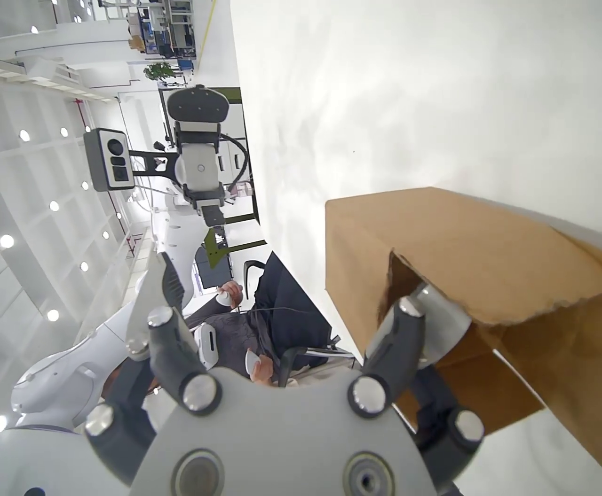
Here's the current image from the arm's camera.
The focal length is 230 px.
What is the true 3D distance from the carton seen at (x=446, y=244) to the spot at pixel (x=200, y=101)? Use a full sentence. Going straight from the carton seen at (x=446, y=244) to the spot at pixel (x=200, y=101) covers 9.3 inches.
Let me know the depth of the spot at pixel (x=303, y=414). Use a full sentence. In this image, the depth of the spot at pixel (x=303, y=414) is roughly 2.2 inches.
whats closer to the camera the spot at pixel (x=107, y=231) or the carton seen at (x=446, y=244)
Use a full sentence. Of the spot at pixel (x=107, y=231) and the carton seen at (x=446, y=244), the camera is closer to the carton seen at (x=446, y=244).
